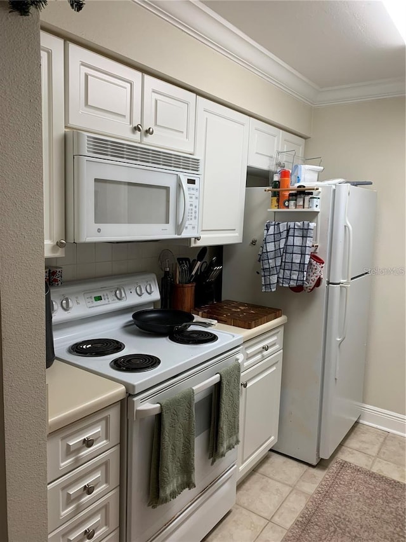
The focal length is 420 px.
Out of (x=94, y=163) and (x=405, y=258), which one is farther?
(x=405, y=258)

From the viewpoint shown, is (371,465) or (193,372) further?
(371,465)

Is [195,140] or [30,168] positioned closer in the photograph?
[30,168]

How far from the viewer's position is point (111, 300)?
2.10m

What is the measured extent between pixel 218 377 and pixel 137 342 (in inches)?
15.7

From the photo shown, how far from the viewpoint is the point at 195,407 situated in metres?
1.80

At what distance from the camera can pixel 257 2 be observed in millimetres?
1829

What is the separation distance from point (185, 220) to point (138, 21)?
2.80ft

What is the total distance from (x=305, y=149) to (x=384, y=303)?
1282 millimetres

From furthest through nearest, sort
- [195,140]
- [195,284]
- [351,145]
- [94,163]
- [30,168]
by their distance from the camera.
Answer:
[351,145] > [195,284] > [195,140] > [94,163] > [30,168]

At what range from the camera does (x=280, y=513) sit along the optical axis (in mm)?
2252

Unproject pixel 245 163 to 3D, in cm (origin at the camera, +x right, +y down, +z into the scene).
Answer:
(25, -64, 252)

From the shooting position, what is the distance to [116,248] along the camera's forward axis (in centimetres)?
223

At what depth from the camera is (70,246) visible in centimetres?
202

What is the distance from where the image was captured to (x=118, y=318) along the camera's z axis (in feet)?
7.09

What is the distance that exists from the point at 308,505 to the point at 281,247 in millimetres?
1425

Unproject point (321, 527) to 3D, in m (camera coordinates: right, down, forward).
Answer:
(0.60, 1.30, 2.15)

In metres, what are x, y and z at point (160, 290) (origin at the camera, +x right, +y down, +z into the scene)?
(-0.25, 0.11, 2.49)

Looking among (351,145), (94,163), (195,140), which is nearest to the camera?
(94,163)

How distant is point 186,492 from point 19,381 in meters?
1.12

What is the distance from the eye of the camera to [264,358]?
2422mm

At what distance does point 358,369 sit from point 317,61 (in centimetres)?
204

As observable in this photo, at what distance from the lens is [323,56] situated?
242 cm
